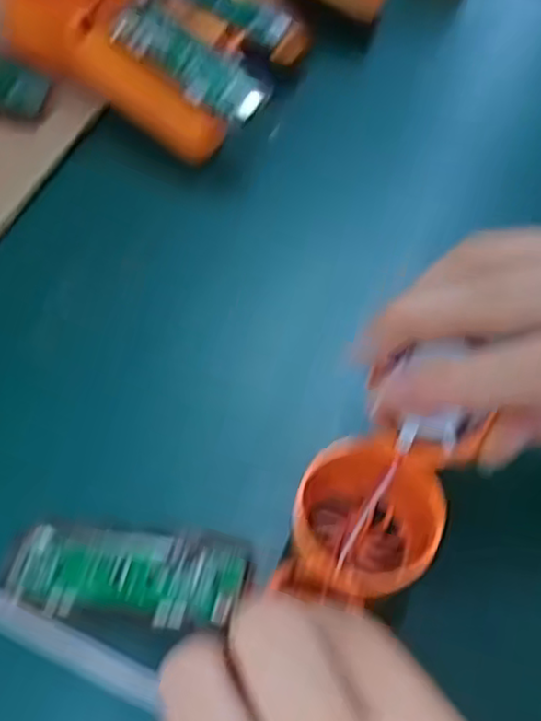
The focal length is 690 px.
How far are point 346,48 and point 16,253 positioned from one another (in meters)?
0.226

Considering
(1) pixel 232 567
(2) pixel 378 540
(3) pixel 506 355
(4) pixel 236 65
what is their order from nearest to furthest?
(3) pixel 506 355
(1) pixel 232 567
(2) pixel 378 540
(4) pixel 236 65

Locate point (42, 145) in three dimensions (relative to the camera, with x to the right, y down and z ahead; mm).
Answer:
(-107, -101, 322)

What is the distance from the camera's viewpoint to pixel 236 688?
144 millimetres

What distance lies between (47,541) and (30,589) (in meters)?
0.017

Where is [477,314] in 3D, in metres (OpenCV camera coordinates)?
(0.057, -0.013, 0.192)

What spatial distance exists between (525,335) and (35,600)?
173 millimetres

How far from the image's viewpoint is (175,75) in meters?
0.325

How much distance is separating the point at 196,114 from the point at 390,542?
0.676 feet

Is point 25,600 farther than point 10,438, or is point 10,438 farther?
point 10,438

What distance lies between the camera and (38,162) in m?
0.317

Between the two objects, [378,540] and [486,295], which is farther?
[378,540]

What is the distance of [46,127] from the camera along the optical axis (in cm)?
32.6

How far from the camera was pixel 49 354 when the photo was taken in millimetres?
337

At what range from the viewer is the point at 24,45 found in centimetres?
32.5

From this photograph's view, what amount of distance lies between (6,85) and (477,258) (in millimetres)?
247

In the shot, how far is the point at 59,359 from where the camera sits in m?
0.339

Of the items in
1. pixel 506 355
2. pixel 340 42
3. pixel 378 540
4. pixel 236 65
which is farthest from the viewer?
pixel 340 42

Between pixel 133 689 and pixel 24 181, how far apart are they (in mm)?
220

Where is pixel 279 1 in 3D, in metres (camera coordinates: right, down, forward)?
(0.004, -0.186, 0.360)

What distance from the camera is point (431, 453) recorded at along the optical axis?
20.3 centimetres

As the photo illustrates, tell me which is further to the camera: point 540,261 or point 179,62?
point 179,62

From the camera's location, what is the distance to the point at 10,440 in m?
0.325
